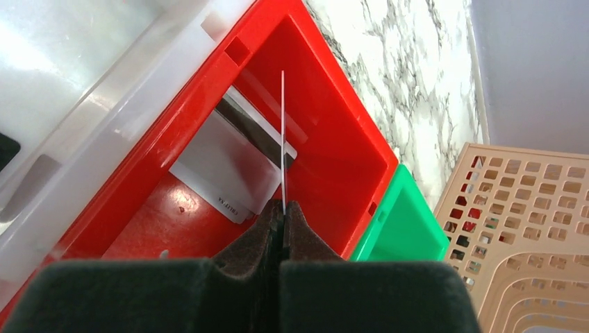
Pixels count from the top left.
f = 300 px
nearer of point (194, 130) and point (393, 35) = Point (194, 130).
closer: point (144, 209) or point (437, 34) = Point (144, 209).
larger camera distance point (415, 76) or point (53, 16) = Point (415, 76).
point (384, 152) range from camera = 165 mm.
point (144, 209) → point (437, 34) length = 347 mm.
